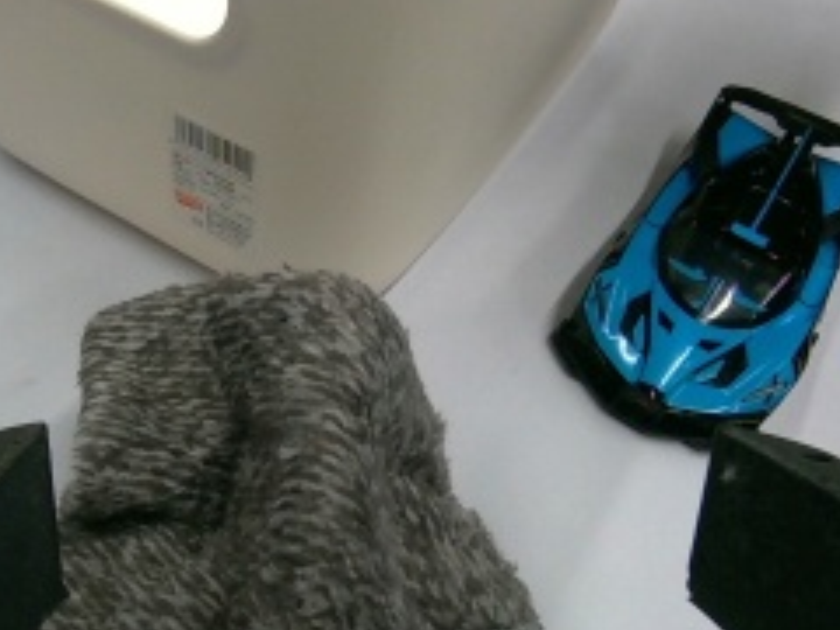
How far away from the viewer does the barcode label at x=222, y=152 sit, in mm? 195 millimeters
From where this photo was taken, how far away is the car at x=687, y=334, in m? 0.228 meters
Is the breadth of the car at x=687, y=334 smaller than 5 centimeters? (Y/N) N
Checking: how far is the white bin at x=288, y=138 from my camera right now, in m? 0.178 meters
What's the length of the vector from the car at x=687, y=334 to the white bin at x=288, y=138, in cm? 13.6 centimeters
